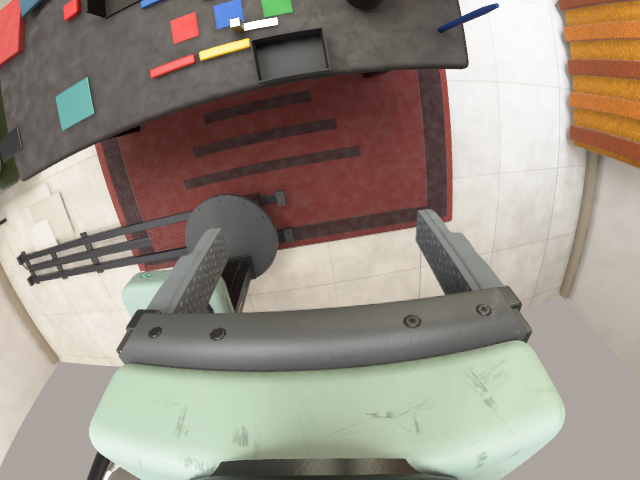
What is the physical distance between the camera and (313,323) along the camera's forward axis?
73 mm

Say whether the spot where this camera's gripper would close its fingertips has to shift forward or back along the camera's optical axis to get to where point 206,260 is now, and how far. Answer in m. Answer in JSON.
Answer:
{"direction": "back", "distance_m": 0.029}

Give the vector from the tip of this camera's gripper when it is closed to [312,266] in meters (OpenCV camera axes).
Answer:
(-0.040, 0.145, 1.393)

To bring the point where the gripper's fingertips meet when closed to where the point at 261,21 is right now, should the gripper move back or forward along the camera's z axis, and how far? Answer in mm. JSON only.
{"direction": "forward", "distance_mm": 299}

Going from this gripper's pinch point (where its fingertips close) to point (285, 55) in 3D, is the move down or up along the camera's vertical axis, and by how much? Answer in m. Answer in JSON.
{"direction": "up", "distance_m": 0.366}

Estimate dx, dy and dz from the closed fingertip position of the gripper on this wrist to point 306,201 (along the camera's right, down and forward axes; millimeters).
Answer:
(-64, -178, 1203)

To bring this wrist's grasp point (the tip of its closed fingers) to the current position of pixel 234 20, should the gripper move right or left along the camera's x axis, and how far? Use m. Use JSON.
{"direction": "left", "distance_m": 0.160}

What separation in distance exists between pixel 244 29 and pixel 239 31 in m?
0.012

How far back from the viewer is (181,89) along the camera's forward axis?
517 mm

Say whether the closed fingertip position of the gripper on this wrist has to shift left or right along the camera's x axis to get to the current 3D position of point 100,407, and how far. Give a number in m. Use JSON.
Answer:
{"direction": "left", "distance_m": 0.053}

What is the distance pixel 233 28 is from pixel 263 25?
66 millimetres

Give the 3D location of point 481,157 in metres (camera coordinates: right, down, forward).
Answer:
(0.847, -0.432, 1.327)

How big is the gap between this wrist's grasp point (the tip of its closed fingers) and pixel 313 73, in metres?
0.455

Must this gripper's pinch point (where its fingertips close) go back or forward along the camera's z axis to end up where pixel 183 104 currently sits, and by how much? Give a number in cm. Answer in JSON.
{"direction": "forward", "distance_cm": 36.9}

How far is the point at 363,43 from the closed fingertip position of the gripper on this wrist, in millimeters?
528

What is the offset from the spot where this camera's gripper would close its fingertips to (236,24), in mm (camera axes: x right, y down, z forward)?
(-156, -401, 264)

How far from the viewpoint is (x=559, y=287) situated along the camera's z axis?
178.4cm

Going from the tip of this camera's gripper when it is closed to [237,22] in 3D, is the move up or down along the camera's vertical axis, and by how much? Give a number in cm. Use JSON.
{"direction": "up", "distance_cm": 40.4}

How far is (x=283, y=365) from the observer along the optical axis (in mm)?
61
